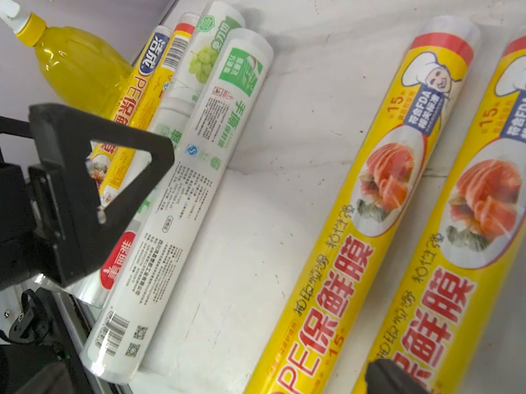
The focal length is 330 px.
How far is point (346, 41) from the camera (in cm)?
29.0
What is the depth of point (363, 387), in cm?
17.4
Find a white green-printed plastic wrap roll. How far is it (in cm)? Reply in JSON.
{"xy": [122, 331], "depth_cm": 26.9}
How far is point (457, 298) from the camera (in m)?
0.16
